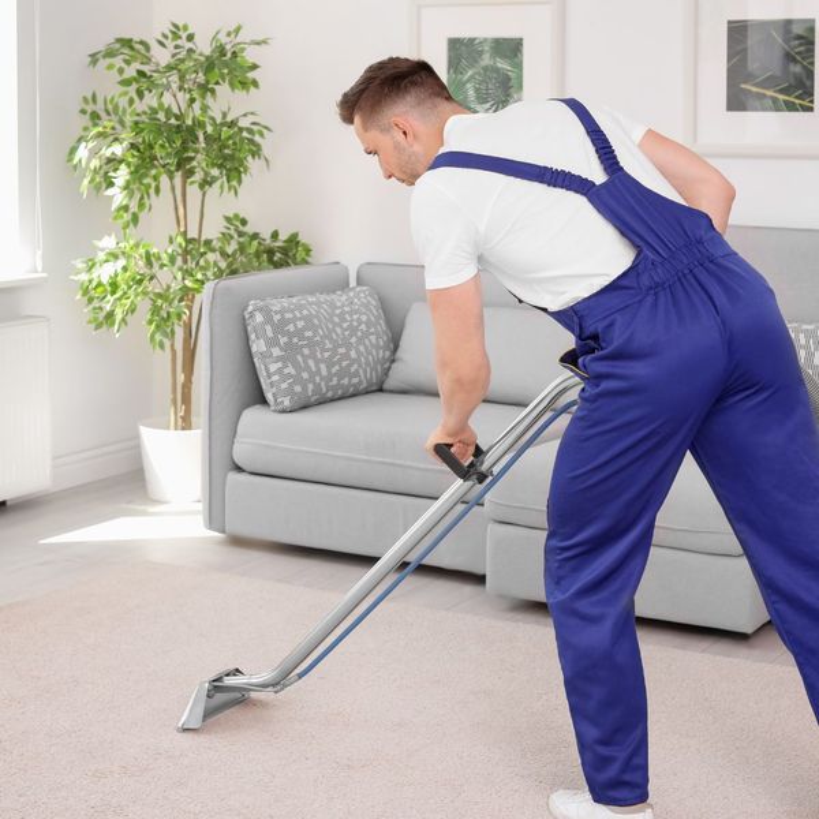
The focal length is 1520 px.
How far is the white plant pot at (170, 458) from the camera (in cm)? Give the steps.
Edges: (165, 422), (166, 504)
Physical size: about 26.2 cm
Size in the image = sqrt((166 - 165)^2 + (504 - 422)^2) = 82 px
Depth = focal length * physical size / size in the image = 1520 * 26.2 / 82 = 485.7 cm
